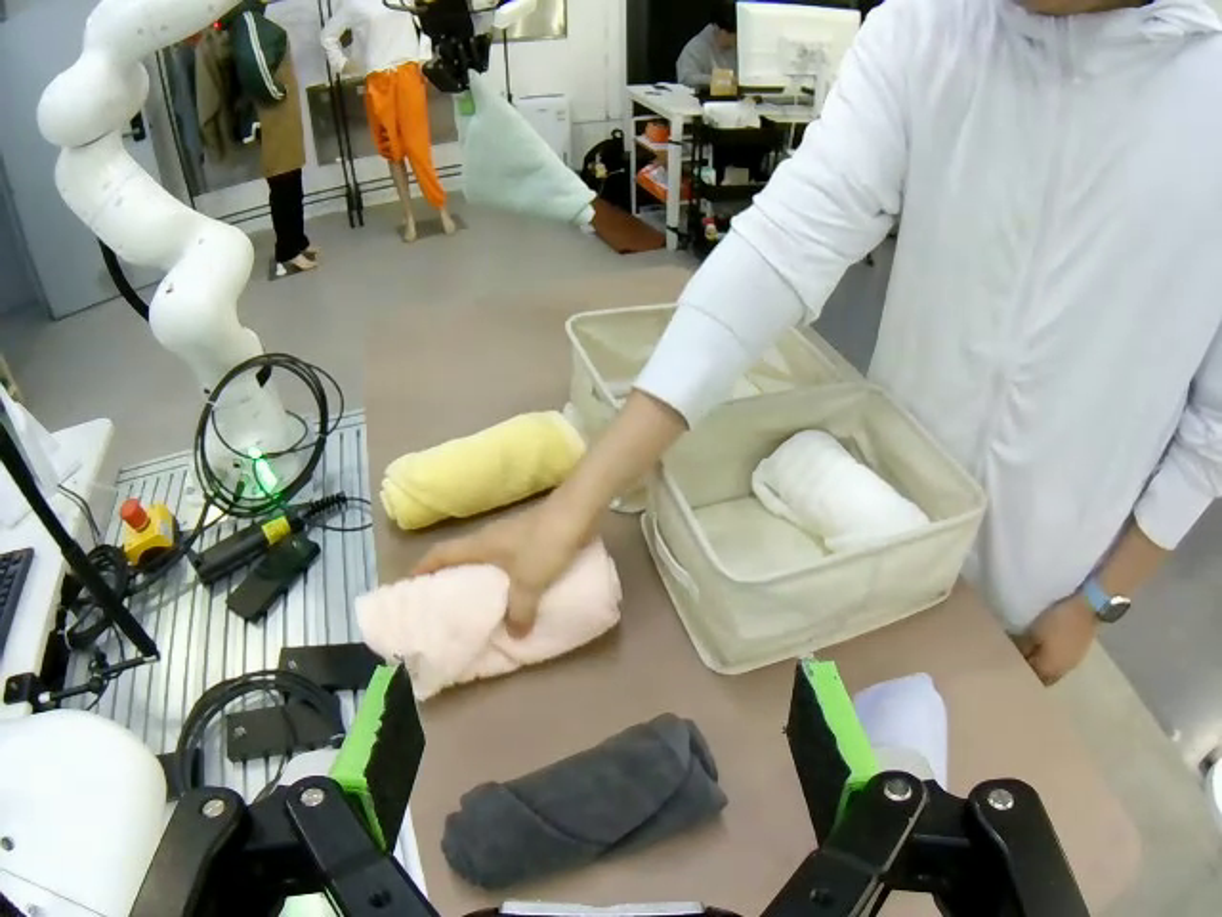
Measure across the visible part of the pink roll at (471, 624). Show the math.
Real size: about 22.5 cm
Endpoints: (373, 651), (618, 584)
Size in the image = sqrt((618 - 373)^2 + (651 - 584)^2) = 254 px
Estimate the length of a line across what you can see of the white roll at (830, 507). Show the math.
Real size: about 9.3 cm
Endpoints: (810, 533), (866, 465)
Size in the image = sqrt((866 - 810)^2 + (533 - 465)^2) = 88 px
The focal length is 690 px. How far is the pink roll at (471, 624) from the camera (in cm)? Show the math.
Distance = focal length * real size / size in the image = 690 * 22.5 / 254 = 61.1 cm
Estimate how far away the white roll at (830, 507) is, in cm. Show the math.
Distance = focal length * real size / size in the image = 690 * 9.3 / 88 = 72.9 cm
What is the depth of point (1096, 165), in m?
0.389
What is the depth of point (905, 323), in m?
0.658
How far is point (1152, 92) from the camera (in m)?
0.330
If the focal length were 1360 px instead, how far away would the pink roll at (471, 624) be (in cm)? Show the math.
Distance = focal length * real size / size in the image = 1360 * 22.5 / 254 = 120.5 cm
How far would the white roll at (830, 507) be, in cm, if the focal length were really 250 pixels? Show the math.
Distance = focal length * real size / size in the image = 250 * 9.3 / 88 = 26.4 cm
